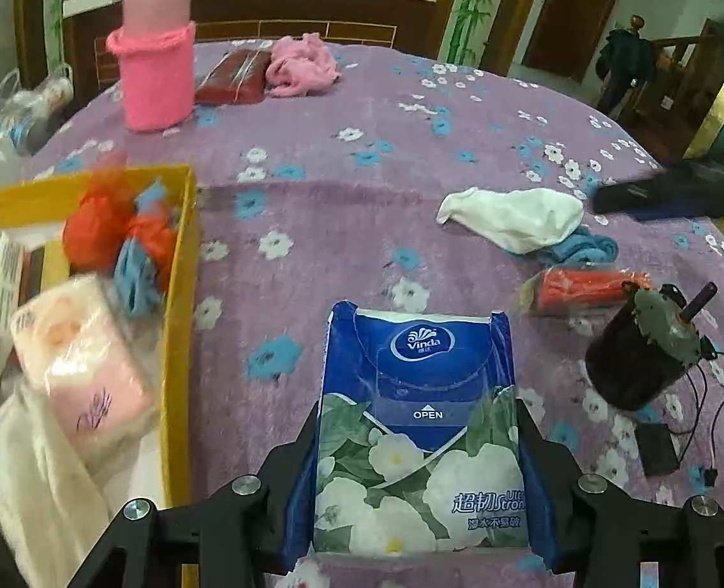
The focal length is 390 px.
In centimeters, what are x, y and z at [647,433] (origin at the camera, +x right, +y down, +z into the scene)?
(16.2, 8.1, 17.3)

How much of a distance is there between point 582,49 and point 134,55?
16.438ft

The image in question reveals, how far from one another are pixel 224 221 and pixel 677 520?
10.76 inches

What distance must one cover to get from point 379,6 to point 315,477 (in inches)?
46.47

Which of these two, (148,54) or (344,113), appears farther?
(344,113)

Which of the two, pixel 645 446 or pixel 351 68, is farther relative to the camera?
pixel 351 68

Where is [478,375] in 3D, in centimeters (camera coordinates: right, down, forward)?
(3.2, 2.3, 10.3)

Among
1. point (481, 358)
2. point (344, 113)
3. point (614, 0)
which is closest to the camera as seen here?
point (481, 358)

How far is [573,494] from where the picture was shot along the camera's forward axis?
65 millimetres

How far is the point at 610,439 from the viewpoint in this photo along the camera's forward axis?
0.579 ft

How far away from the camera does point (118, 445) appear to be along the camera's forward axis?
5.66 inches

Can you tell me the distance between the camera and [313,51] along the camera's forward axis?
462 millimetres

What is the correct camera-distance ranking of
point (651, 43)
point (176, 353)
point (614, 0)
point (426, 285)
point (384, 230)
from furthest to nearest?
point (614, 0) > point (651, 43) > point (384, 230) > point (426, 285) > point (176, 353)

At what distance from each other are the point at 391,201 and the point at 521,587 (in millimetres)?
255

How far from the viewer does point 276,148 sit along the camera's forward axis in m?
0.324

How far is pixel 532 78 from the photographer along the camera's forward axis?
11.335ft

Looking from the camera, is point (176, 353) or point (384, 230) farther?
point (384, 230)

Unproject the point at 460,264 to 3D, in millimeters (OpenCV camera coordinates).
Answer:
(64, -19, 252)

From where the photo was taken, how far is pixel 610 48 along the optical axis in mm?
2146

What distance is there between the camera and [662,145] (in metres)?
2.178

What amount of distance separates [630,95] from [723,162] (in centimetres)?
354.9

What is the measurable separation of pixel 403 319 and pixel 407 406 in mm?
28

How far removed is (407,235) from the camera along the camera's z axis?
26.5cm
